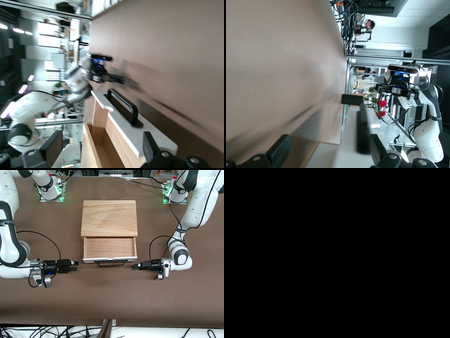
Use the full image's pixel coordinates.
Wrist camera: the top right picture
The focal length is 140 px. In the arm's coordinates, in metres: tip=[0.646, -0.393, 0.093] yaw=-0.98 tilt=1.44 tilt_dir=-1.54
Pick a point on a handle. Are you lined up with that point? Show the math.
Handle: at (363, 133)
Spot straight below the gripper: (257, 127)
Error right in the image ≈ 0.083 m
Error up in the image ≈ -0.106 m
Image right, in the arm's axes = (cos(yaw), sin(yaw)) = (cos(-0.98), sin(-0.98)) = (0.557, -0.830)
Image up, in the arm's axes = (-sin(yaw), cos(yaw)) = (0.830, 0.557)
Move = error right * image right + error up * image up = 0.083 * (0.557, -0.830) + (-0.106) * (0.830, 0.557) = (-0.042, -0.128) m
Goal = tip + move = (0.646, -0.393) + (-0.042, -0.128) = (0.604, -0.521) m
Distance to move = sqrt((-0.042)^2 + (-0.128)^2) = 0.135 m
Lined up (within 0.02 m)? 0.135 >= 0.02, so no
